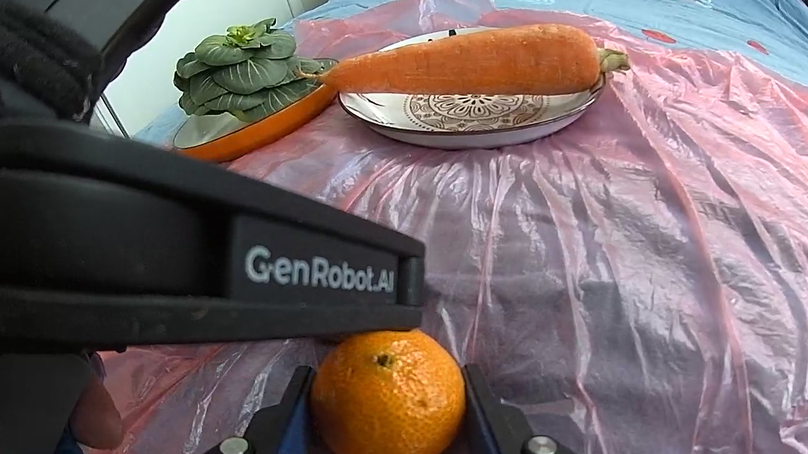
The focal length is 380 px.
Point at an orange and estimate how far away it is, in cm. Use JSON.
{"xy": [386, 395], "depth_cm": 9.3}
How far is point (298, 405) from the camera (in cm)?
9.7
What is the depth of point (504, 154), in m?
0.178
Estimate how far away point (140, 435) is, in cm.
12.0
